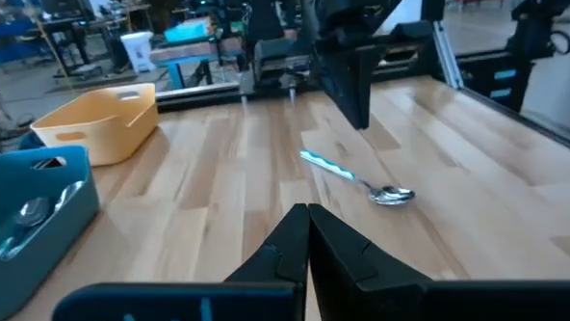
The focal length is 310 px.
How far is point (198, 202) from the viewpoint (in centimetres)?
38.1

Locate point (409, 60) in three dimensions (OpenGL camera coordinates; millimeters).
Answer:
(283, 227, -713)

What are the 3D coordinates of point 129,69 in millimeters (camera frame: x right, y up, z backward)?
(-2384, 1386, -4740)

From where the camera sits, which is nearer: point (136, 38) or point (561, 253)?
point (561, 253)

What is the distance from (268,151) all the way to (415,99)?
309 millimetres

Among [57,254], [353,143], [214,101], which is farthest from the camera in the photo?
[214,101]

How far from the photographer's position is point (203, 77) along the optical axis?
104.85 inches

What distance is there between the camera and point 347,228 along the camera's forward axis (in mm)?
83

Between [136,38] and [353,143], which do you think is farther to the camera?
[136,38]

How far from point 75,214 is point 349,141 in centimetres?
36.9

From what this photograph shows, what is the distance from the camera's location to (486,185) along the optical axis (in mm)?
345

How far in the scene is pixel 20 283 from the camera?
0.265 m

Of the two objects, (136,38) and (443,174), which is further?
(136,38)

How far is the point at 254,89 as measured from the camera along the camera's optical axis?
695 mm

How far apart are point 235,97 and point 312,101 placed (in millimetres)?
177

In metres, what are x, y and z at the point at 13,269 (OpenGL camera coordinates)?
(-0.230, -0.092, -0.257)

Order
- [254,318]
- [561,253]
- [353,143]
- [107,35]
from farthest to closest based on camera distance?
[107,35]
[353,143]
[561,253]
[254,318]

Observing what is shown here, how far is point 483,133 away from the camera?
44.7 cm

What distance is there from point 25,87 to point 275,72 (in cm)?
565.5

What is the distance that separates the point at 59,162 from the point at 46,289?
0.561 ft

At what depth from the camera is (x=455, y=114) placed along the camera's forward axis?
1.683ft

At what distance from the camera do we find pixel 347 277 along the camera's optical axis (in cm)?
6.3

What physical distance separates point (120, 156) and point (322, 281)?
1.639 ft
